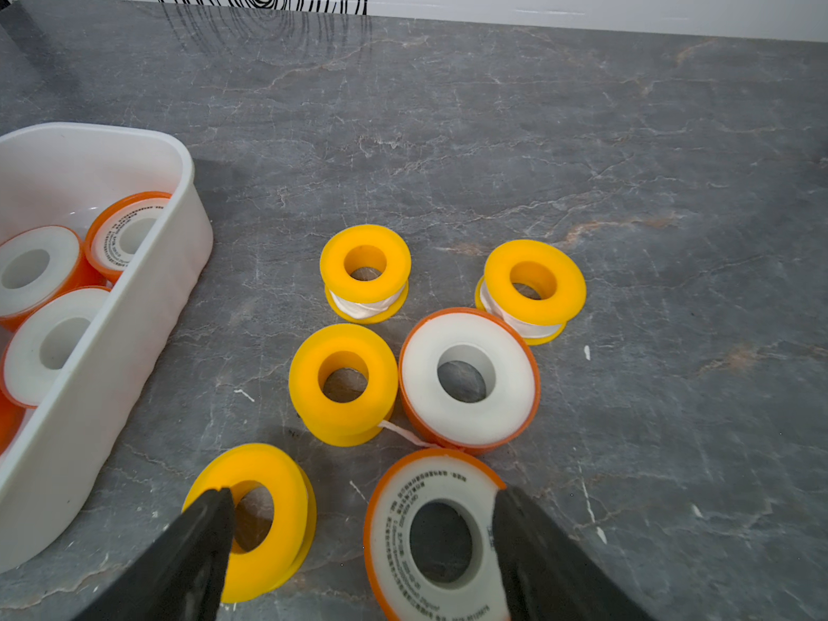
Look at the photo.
Relative to the gripper, the labelled orange roll @ [121, 228] is on the left.
Along the gripper's pointing direction, the white-faced orange roll @ [36, 265] lies ahead of the fingertips by 15.9 cm.
Compared with the fingertips, the orange-rimmed roll @ [465, 336] sits off to the side by 5.7 cm right.
